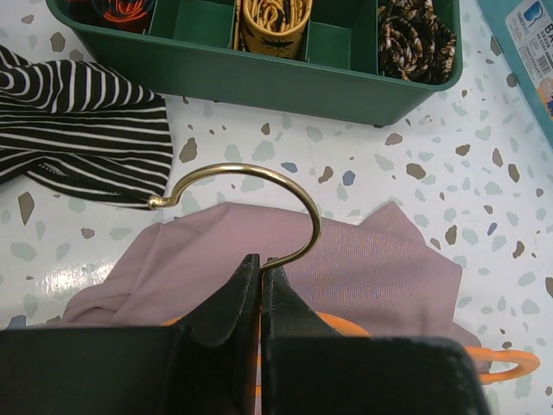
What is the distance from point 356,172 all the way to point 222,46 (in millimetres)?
179

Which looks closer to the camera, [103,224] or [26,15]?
[103,224]

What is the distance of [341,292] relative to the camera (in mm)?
295

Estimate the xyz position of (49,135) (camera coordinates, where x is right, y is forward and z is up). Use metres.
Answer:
(-0.172, 0.247, 0.055)

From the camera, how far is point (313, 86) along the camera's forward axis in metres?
0.27

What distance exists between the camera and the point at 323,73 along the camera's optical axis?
0.25 m

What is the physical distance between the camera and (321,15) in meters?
0.34

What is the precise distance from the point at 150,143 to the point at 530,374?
15.50 inches

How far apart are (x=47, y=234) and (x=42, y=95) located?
0.394 feet

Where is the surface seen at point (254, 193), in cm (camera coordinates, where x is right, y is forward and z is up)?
(-2.5, 30.1, 1.5)

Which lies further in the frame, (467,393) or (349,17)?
(349,17)

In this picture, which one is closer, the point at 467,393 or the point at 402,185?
the point at 467,393

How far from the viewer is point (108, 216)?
0.28m

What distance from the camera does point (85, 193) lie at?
274 mm

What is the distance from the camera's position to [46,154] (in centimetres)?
26.8

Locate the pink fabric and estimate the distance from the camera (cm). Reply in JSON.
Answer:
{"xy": [371, 268], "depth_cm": 30.0}

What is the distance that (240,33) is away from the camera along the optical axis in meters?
0.28

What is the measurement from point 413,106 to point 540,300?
225 mm
